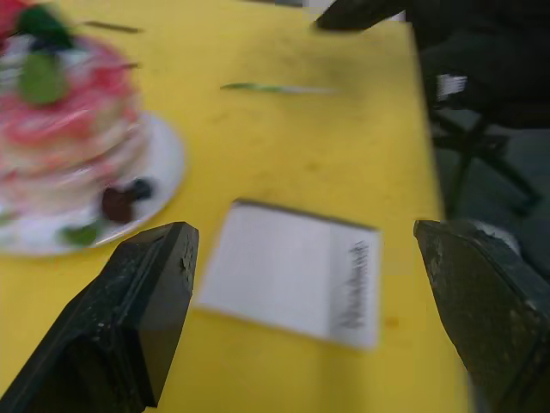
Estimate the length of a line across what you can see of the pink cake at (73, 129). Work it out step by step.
Actual size ≈ 6.8 cm
Opposite edges: (73, 52), (73, 208)
Apparent size = 208 − 52 = 156 px
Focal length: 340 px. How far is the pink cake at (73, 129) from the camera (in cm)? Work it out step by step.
Depth = focal length × actual size / apparent size = 340 × 6.8 / 156 = 14.8 cm
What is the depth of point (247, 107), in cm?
25.4
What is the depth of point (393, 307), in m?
0.15
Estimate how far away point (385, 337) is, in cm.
14.3
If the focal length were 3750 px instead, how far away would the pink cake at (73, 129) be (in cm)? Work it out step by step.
Depth = focal length × actual size / apparent size = 3750 × 6.8 / 156 = 163.5 cm
